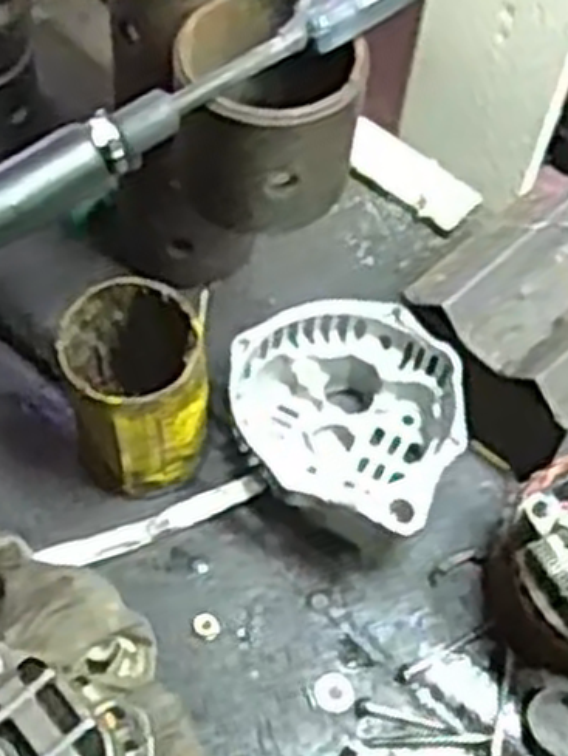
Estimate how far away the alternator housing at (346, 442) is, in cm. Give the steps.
Opposite edges: (362, 299), (364, 552)
Actual span ~ 14.0 cm
Span in pixels = sqrt((364 - 362)**2 + (552 - 299)**2) = 253 px
Focal length ~ 1190 px
Depth = focal length * actual span / span in pixels = 1190 * 14.0 / 253 = 65.8 cm
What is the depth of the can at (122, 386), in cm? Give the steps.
Opposite edges: (133, 275), (133, 497)
Actual span ~ 12.3 cm
Span in pixels = 497 - 275 = 222 px
Depth = focal length * actual span / span in pixels = 1190 * 12.3 / 222 = 65.9 cm
